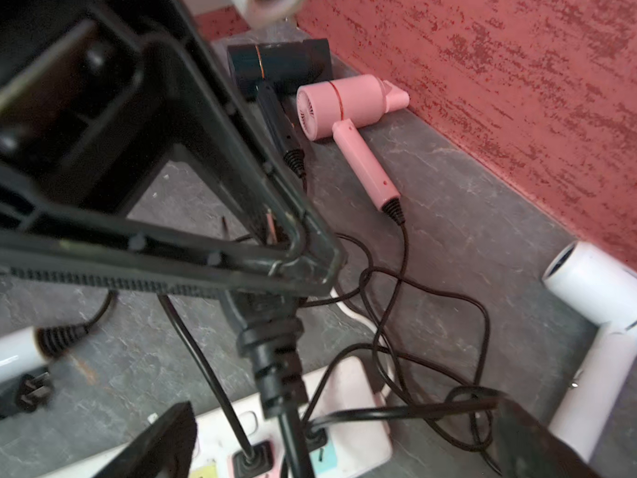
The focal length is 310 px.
In the depth comparison of the pink T-shaped blow dryer at (349, 100) and the long white pastel-socketed power strip at (361, 447), the closer one is the long white pastel-socketed power strip.
In camera coordinates, the black moulded plug at (272, 359) has a depth of 7.4 cm.
The z-distance from the camera to point (321, 54) is 49.1 cm.
From the lens, point (554, 14) is about 32.7 cm away.
The distance between the lens and point (317, 161) is 44.1 cm.
In this image, the depth of point (551, 77) is roughly 35.5 cm.
Measured from the camera, point (236, 319) is 7.8 cm away.
Straight-line distance, the black moulded plug at (272, 359) to the pink T-shaped blow dryer at (349, 100): 40.3 cm.
